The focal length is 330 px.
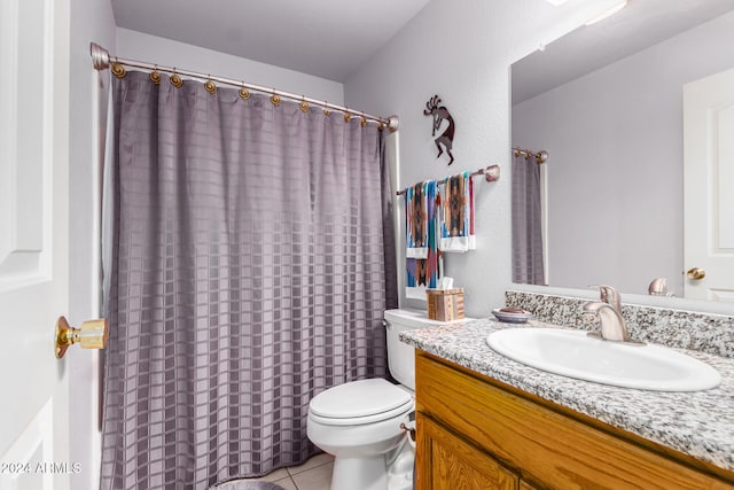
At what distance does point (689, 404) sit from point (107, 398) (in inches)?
71.4

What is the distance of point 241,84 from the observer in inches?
62.4

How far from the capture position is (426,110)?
179 cm

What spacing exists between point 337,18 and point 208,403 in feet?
6.98

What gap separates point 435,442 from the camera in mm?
938

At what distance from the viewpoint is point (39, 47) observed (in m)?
0.44

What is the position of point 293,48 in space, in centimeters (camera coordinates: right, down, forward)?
(-49, -130, 219)

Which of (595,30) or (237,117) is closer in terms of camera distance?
(595,30)

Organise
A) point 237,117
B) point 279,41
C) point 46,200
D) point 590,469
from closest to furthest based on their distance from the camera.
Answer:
point 46,200 → point 590,469 → point 237,117 → point 279,41

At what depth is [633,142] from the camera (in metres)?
1.02

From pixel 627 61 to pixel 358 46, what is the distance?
5.29 ft

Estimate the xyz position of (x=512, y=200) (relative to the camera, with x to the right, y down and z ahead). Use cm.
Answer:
(60, -18, 136)

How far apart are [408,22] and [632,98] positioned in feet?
4.45

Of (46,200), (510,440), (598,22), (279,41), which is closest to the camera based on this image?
(46,200)

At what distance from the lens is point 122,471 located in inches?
52.9

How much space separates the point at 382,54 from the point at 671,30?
5.24 feet

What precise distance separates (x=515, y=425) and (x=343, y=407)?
0.84 meters

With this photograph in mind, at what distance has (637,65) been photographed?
1.00 meters

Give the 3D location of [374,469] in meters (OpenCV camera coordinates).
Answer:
(0.03, 0.97, 1.43)

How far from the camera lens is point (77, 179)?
1121 mm

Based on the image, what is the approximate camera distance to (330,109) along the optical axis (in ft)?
6.26

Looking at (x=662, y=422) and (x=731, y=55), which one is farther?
(x=731, y=55)

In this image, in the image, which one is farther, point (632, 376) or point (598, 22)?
point (598, 22)
